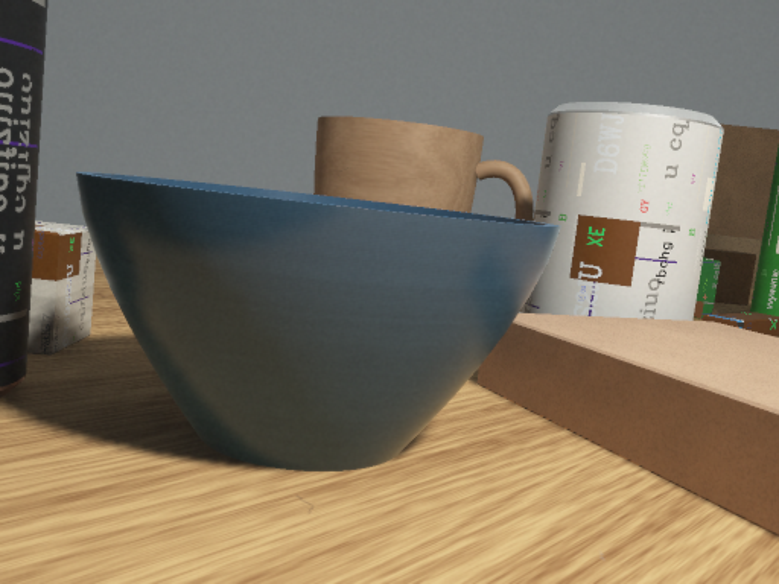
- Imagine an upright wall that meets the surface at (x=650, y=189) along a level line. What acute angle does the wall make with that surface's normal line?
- roughly 90 deg
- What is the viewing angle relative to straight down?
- roughly 83 deg
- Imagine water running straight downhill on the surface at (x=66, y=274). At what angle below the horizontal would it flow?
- roughly 90 deg
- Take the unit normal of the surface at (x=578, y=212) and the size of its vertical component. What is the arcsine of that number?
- roughly 0 deg
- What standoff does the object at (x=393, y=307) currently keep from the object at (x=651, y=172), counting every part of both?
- roughly 10.2cm
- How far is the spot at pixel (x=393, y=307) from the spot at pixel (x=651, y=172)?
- roughly 20.0cm
